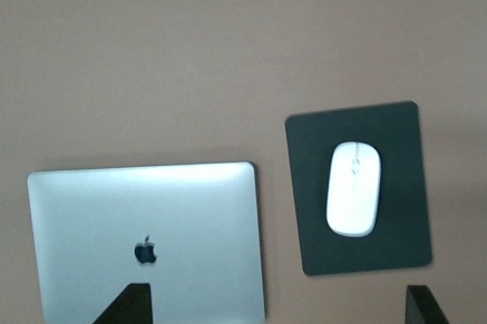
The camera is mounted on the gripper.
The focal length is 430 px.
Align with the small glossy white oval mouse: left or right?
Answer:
Right
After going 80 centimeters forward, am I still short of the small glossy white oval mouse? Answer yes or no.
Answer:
No
